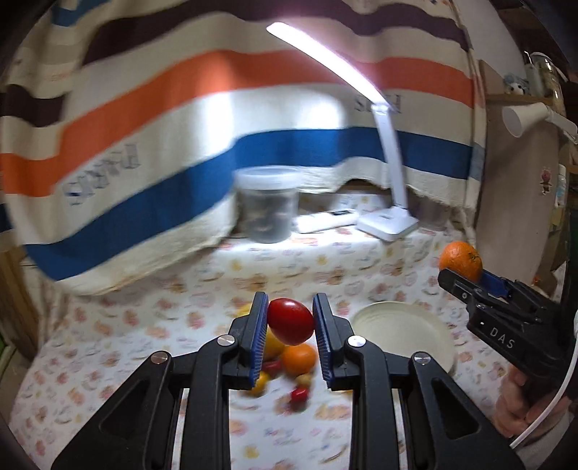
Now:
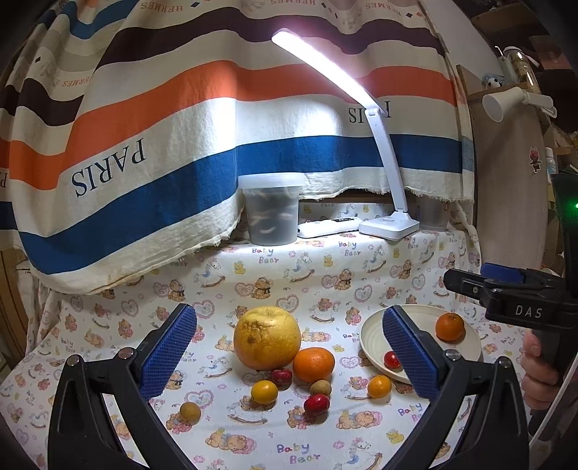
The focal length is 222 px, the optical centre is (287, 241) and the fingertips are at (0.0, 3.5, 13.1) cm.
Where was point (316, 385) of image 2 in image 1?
[300, 378]
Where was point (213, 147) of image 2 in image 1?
[207, 151]
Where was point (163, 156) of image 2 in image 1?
[156, 162]
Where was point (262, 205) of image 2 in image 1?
[258, 204]
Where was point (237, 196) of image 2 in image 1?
[234, 195]
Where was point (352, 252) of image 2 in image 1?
[345, 251]
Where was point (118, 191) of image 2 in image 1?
[114, 198]
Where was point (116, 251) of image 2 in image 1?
[118, 254]
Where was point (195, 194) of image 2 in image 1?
[190, 200]
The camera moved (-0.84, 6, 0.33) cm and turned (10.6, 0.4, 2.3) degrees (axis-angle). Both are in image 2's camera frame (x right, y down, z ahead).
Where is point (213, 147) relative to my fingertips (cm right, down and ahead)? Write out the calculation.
Match in image 1: (207, 151)
Lens distortion: large, but it has little effect on this depth
With the camera's turn undone = (207, 151) rotated by (-10.6, -0.4, -2.3) degrees = (207, 199)
Disparity in y = 199 − 147 = 52 px
Pixels from centre = 199 − 241 = -42 px
Depth = (focal length × move down − pixels from centre × move ahead) / disparity = (222 × 6 − (-42) × 0.33) / 52 = (1332 − (-13.86)) / 52 = 1345.86 / 52 = 25.9 cm
Right of the camera ≈ -9.6 cm
Down from the camera ≈ -12.2 cm
Offset = (right, down, depth) − fingertips = (-9.6, -12.2, 25.9) − (0.0, 3.5, 13.1) = (-9.6, -15.7, 12.8) cm
If I closed now, would that point be between the fingertips? no
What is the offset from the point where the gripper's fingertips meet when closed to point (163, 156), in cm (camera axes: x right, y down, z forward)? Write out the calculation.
Match in image 1: (156, 162)
Lens distortion: large, but it has little effect on this depth
With the camera's turn undone = (156, 162) rotated by (-10.6, -0.4, -2.3) degrees = (158, 211)
Disparity in y = 211 − 156 = 55 px
Pixels from centre = 211 − 241 = -30 px
Depth = (focal length × move down − pixels from centre × move ahead) / disparity = (222 × 6 − (-30) × 0.33) / 55 = (1332 − (-9.9)) / 55 = 1341.9 / 55 = 24.4 cm
Right of the camera ≈ -16.4 cm
Down from the camera ≈ -11.2 cm
Offset = (right, down, depth) − fingertips = (-16.4, -11.2, 24.4) − (0.0, 3.5, 13.1) = (-16.4, -14.7, 11.3) cm
If I closed now, would that point be between the fingertips? no
